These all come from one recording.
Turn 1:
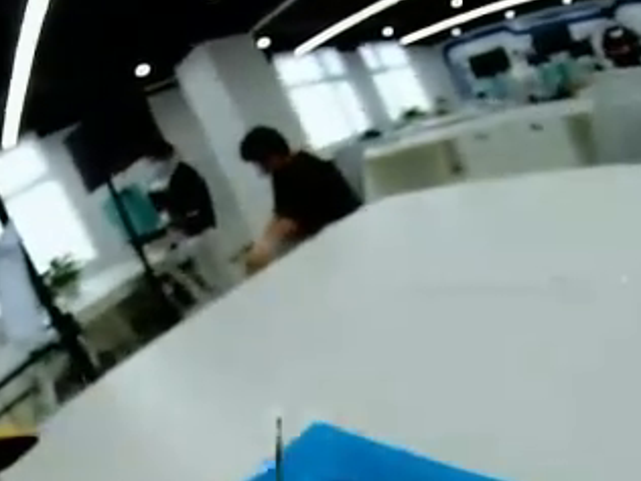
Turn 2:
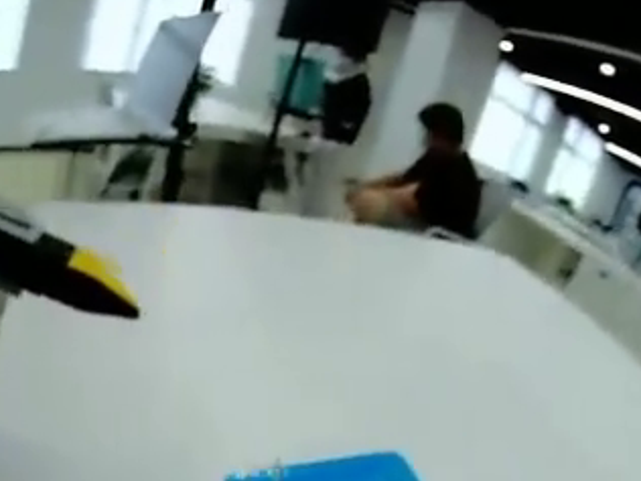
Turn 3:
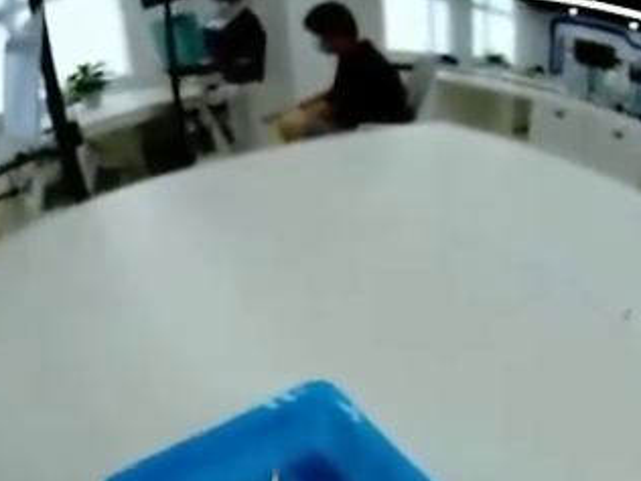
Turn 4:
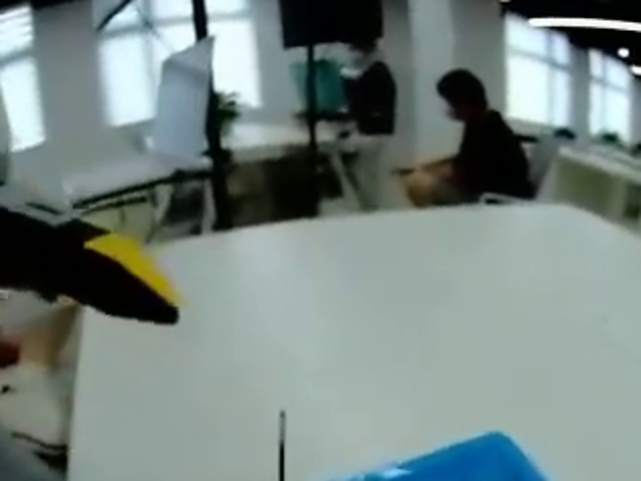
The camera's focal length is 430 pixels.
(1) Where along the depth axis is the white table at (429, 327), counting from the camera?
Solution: Approximately 0.44 meters.
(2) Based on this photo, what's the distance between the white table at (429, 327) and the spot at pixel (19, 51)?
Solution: Approximately 3.95 meters.
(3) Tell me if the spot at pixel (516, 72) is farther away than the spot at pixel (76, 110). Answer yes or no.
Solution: Yes.
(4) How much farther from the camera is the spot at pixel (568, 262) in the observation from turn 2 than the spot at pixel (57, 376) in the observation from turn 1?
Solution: 1.38 meters.
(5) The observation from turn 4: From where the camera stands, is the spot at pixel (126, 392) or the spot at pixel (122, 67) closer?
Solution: The spot at pixel (126, 392).
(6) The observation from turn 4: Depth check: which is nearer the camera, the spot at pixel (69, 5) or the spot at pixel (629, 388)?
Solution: The spot at pixel (629, 388).
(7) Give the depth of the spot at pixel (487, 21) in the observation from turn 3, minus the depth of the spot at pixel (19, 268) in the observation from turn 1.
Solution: 4.08 meters.
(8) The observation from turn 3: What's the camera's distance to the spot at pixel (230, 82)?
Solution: Approximately 2.03 meters.
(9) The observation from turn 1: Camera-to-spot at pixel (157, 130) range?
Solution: Approximately 1.73 meters.
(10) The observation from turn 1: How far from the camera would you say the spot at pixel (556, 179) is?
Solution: Approximately 0.83 meters.
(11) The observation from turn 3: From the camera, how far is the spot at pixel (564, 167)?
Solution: Approximately 0.81 meters.
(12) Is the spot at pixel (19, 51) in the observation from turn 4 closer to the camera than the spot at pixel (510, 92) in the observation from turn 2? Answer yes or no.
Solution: Yes.
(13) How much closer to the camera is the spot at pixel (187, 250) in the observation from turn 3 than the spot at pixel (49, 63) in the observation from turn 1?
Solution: 2.23 meters.
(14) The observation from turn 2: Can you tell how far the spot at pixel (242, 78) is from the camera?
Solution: Approximately 3.56 meters.
